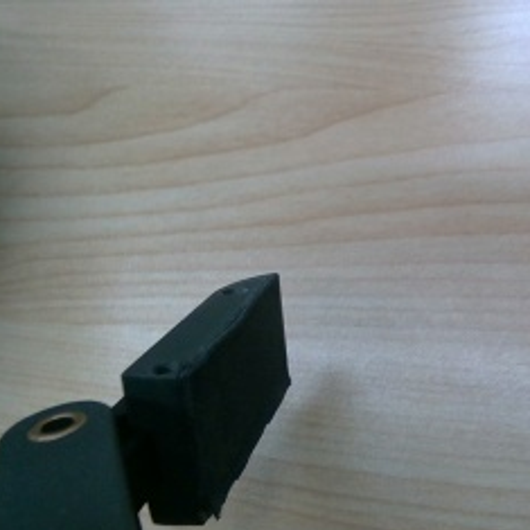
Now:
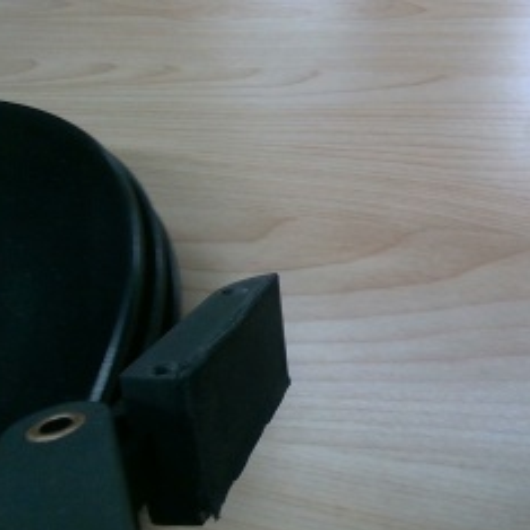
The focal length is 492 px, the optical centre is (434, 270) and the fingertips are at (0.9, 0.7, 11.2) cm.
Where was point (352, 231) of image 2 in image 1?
[194, 96]
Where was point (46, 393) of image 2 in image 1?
out of view
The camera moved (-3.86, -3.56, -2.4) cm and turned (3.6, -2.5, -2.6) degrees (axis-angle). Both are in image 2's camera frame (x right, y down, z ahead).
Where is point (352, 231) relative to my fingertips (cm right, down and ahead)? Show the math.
Same point in image 1: (194, 96)
Lens distortion: small
Corrected for the turn = (194, 96) rotated by (-3.6, 2.5, 2.6) degrees = (232, 123)
Shift in x = 232 - 352 = -120 px
Pixels from centre = 232 - 434 = -202 px
Depth = (focal length × move right - pixels from centre × move ahead) / shift = (492 × (-3.86) - (-202) × (-2.4)) / (-120) = (-1899.12 - 484.8) / (-120) = -2383.92 / (-120) = 19.9 cm
Right of the camera = (x - centre x) × depth / focal length = (352 - 434) × 19.9 / 492 = -3.3 cm
Down from the camera = (y - centre y) × depth / focal length = (231 - 270) × 19.9 / 492 = -1.6 cm
Offset = (right, down, depth) - fingertips = (-3.3, -1.6, 19.9) - (0.9, 0.7, 11.2) = (-4.2, -2.3, 8.7) cm
Between the fingers? no
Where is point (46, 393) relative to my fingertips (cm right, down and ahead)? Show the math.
Same point in image 1: out of view, so can't triangulate
Estimated depth ≈ 14.2 cm
Right of the camera = (x - centre x) × depth / focal length = (46 - 434) × 14.2 / 492 = -11.2 cm
Down from the camera = (y - centre y) × depth / focal length = (393 - 270) × 14.2 / 492 = 3.5 cm
Offset = (right, down, depth) - fingertips = (-11.2, 3.5, 14.2) - (0.9, 0.7, 11.2) = (-12.1, 2.8, 3.0) cm
Between the fingers? no
